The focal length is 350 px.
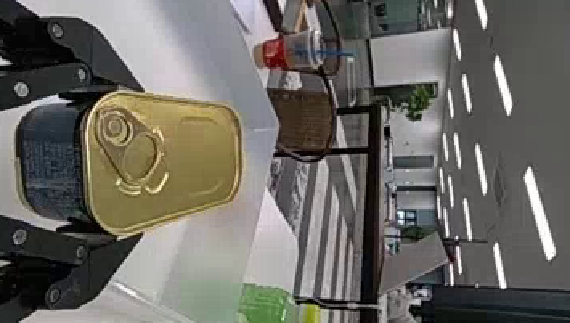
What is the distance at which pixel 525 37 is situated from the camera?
183.88 inches

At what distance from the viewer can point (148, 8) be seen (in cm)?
34.5

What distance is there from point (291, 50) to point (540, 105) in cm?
471.3

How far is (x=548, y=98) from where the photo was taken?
409.6 centimetres

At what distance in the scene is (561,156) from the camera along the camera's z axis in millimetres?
3810

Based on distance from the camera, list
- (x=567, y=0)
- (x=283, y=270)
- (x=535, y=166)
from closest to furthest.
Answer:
(x=283, y=270)
(x=567, y=0)
(x=535, y=166)

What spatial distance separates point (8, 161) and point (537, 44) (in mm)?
5543

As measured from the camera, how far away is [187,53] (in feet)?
1.283

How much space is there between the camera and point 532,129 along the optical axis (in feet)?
14.908

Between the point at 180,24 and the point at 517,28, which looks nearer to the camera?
the point at 180,24

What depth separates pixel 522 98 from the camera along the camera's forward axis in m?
4.834

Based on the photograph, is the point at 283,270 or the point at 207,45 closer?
the point at 207,45

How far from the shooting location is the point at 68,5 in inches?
10.39

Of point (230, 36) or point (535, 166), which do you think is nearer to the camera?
point (230, 36)

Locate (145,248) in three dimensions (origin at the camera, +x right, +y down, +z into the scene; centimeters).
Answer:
(-13.5, 8.4, 33.5)

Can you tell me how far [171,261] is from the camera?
0.369m

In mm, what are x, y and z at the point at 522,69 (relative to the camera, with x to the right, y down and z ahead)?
(3337, -1287, 4811)

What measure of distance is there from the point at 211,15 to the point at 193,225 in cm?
22.9

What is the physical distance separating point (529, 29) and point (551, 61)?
833 millimetres

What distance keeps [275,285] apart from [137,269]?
387mm

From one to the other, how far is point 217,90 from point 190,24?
91 mm

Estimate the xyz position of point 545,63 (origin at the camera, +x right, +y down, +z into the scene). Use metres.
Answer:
(3.145, -1.186, 4.137)

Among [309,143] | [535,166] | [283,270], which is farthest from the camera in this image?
[535,166]
